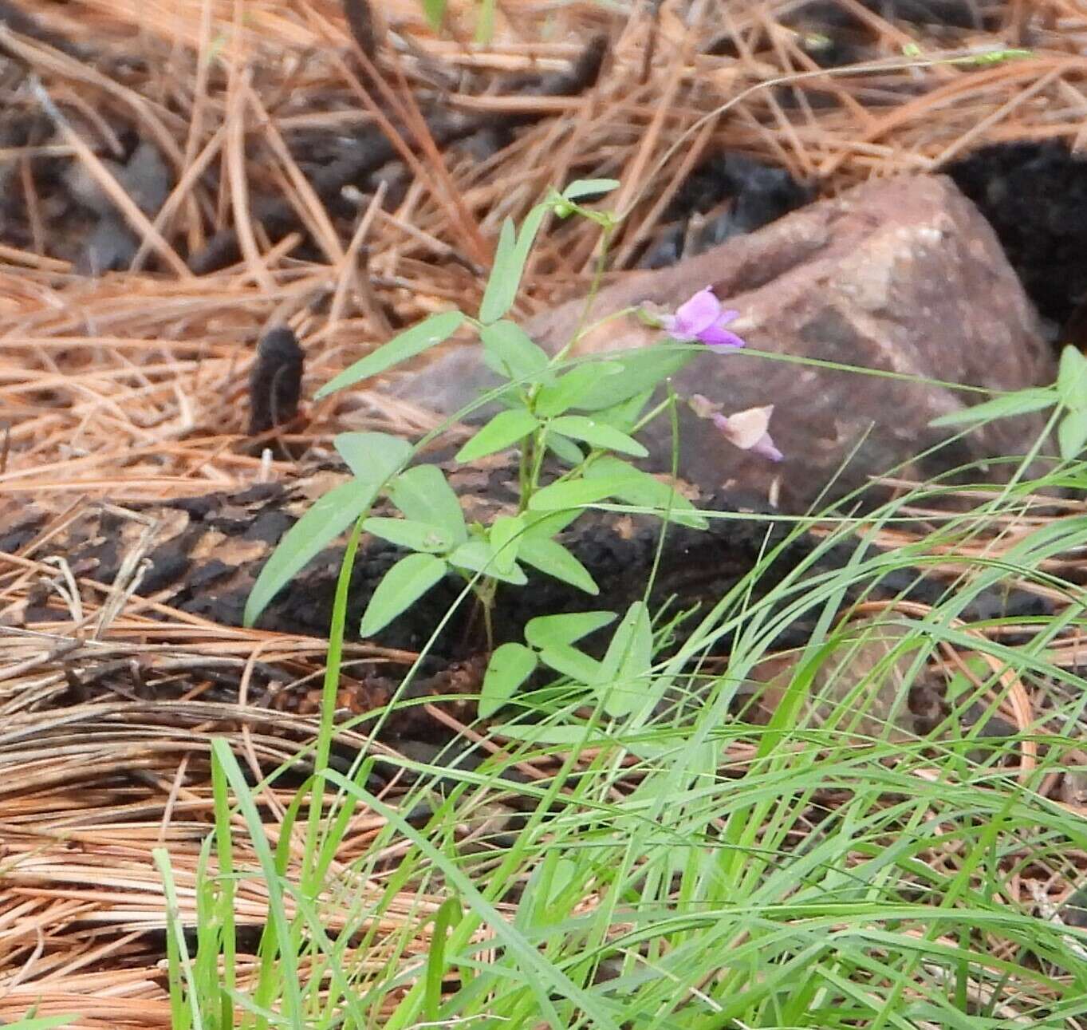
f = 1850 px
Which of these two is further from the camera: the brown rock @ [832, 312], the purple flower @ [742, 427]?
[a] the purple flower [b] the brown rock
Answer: b
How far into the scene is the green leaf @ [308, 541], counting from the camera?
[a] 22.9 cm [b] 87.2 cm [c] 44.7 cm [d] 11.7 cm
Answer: c
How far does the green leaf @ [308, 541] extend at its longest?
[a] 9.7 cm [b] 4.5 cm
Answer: b
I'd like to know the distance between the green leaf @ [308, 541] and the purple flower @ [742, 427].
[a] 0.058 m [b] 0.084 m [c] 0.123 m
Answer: c
